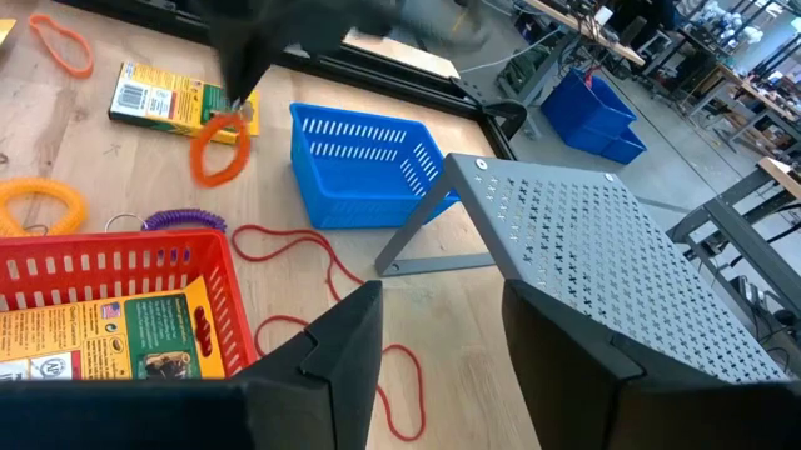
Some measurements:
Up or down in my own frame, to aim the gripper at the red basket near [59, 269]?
For pointing at the red basket near [59, 269], the required vertical shift in the gripper frame is down.
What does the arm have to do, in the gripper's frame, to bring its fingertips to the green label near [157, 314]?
15.9 centimetres left, 7.9 centimetres down and 11.2 centimetres forward from the fingertips.
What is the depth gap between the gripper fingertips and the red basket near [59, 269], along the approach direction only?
That'd be 9.4 centimetres.
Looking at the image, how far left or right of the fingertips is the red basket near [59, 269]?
Maybe 19.3 centimetres left.
